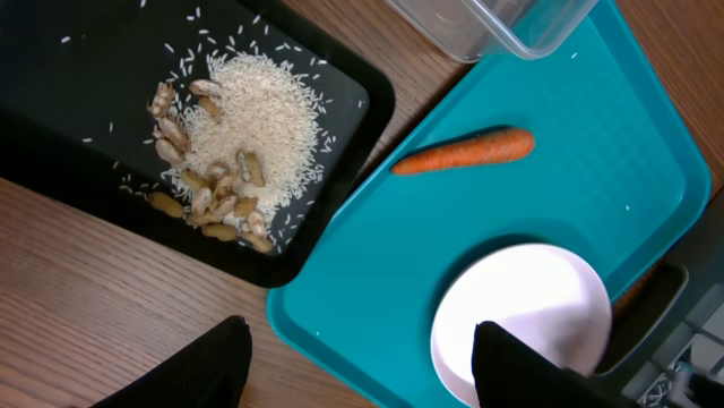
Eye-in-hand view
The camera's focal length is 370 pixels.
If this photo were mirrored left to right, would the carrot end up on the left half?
yes
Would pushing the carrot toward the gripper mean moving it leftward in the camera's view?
yes
